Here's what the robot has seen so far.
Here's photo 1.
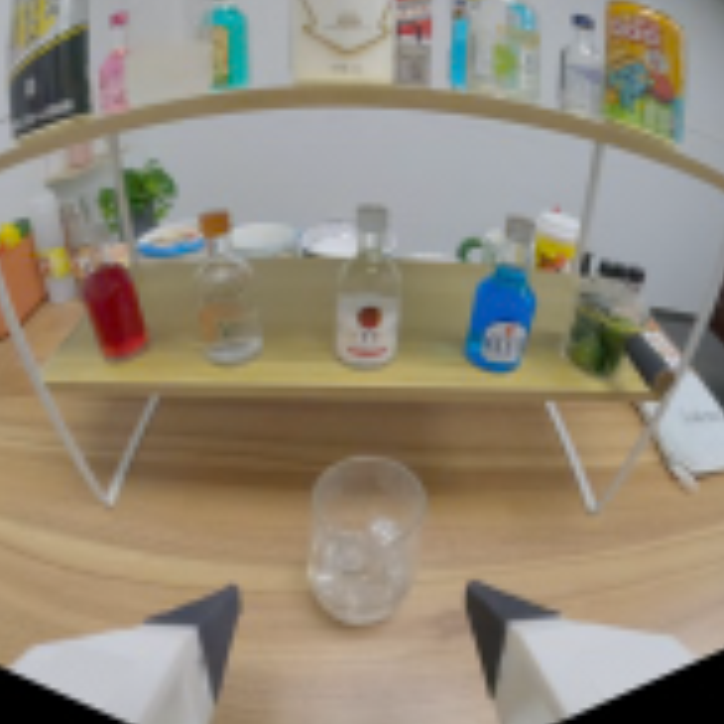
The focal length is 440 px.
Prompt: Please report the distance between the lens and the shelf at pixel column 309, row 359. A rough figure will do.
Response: 28 cm

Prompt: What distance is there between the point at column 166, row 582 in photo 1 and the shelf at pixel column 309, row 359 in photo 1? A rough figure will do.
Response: 22 cm

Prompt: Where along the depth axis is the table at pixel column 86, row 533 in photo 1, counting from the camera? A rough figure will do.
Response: 32 cm

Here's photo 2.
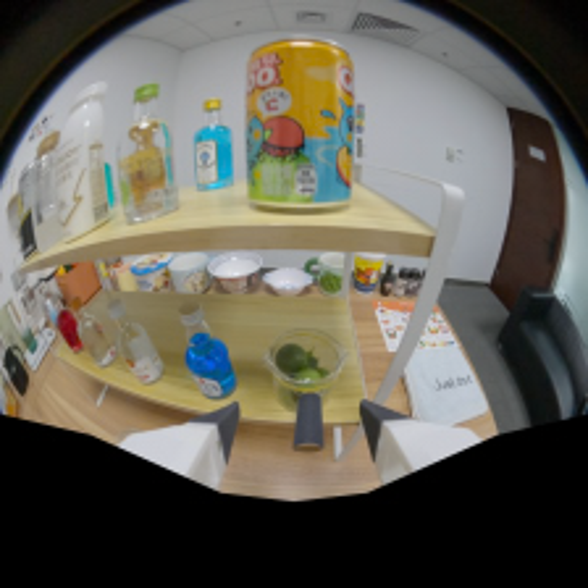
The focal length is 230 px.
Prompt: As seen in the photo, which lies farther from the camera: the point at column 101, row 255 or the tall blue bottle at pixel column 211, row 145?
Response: the tall blue bottle at pixel column 211, row 145

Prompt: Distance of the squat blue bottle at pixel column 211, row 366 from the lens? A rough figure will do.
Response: 17 cm

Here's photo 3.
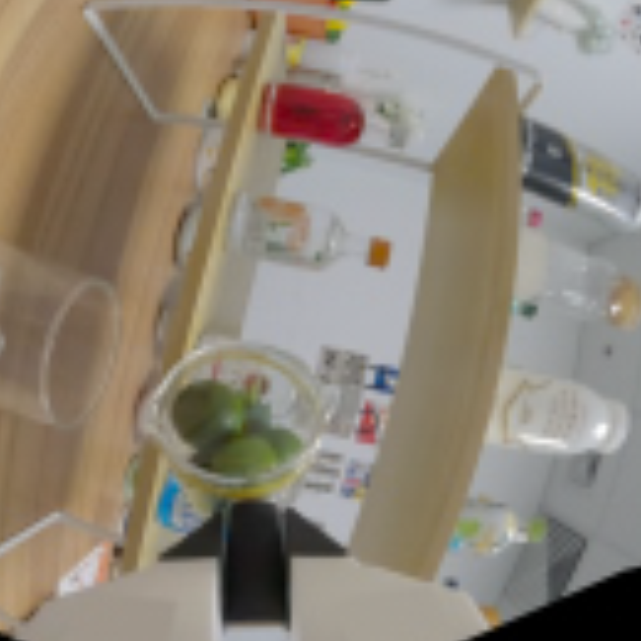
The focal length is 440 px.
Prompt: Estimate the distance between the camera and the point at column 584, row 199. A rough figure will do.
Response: 26 cm

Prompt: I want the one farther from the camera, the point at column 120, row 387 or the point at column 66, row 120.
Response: the point at column 120, row 387

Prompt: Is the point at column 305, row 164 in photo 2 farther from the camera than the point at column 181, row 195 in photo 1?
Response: no

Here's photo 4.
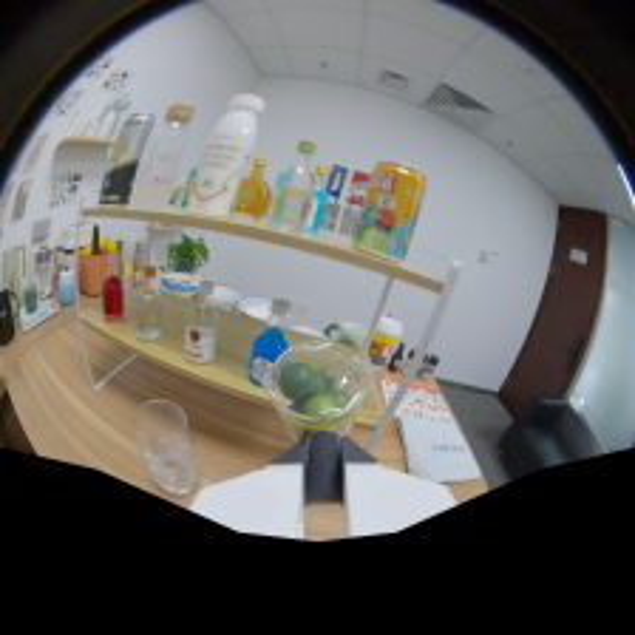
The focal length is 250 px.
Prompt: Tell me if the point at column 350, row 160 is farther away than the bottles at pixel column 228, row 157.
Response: yes

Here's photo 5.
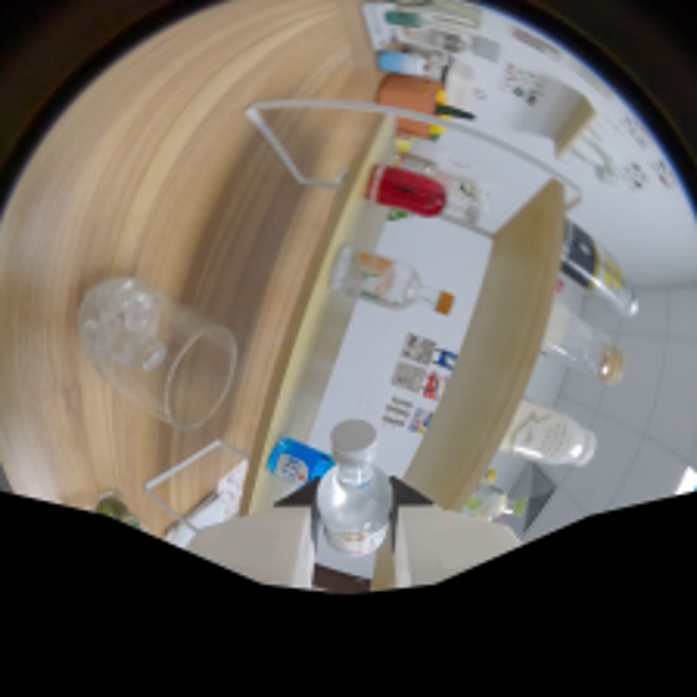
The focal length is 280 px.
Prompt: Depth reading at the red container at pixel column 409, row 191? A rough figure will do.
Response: 19 cm

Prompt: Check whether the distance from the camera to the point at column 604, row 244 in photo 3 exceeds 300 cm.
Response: no

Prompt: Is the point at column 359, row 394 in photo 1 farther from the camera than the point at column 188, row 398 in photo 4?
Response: no

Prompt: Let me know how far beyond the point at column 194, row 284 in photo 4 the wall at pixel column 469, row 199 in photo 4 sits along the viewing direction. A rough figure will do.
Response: 106 cm

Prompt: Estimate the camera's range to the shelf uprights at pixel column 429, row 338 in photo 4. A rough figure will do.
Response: 21 cm

